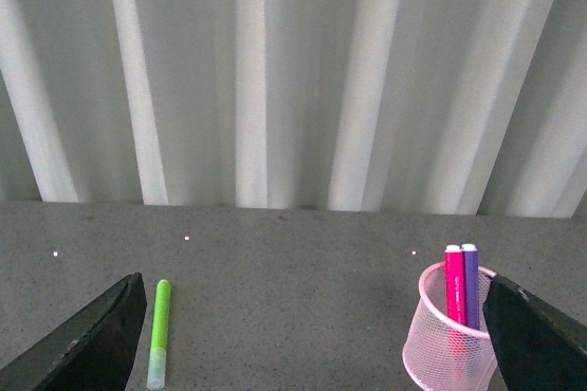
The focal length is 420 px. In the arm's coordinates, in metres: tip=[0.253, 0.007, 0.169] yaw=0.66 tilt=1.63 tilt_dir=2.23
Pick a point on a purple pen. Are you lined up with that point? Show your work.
Purple pen: at (471, 263)
Where the gripper would land if lowered straight down: below the image
Offset right in the image ≈ 0.157 m
Offset up in the image ≈ 0.204 m
Image right, in the arm's axes = (cos(yaw), sin(yaw)) = (cos(0.66), sin(0.66)) = (0.790, 0.613)
Image up, in the arm's axes = (-sin(yaw), cos(yaw)) = (-0.613, 0.790)
Move = offset right × image right + offset up × image up = 0.157 × (0.790, 0.613) + 0.204 × (-0.613, 0.790) = (-0.001, 0.257) m
Goal = tip + move = (0.253, 0.007) + (-0.001, 0.257) = (0.252, 0.264) m
Length of the move = √((-0.001)² + 0.257²) = 0.257 m
Lined up (within 0.02 m)? 0.257 ≥ 0.02, so no
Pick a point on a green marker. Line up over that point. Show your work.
Green marker: at (161, 318)
Where the gripper would land if lowered straight down: below the image
Offset right in the image ≈ -0.120 m
Offset up in the image ≈ 0.261 m
Image right, in the arm's axes = (cos(yaw), sin(yaw)) = (cos(0.66), sin(0.66)) = (0.790, 0.613)
Image up, in the arm's axes = (-sin(yaw), cos(yaw)) = (-0.613, 0.790)
Move = offset right × image right + offset up × image up = -0.120 × (0.790, 0.613) + 0.261 × (-0.613, 0.790) = (-0.255, 0.133) m
Goal = tip + move = (0.253, 0.007) + (-0.255, 0.133) = (-0.002, 0.140) m
Length of the move = √((-0.255)² + 0.133²) = 0.288 m
Lined up before moving (within 0.02 m)? 0.288 ≥ 0.02, so no
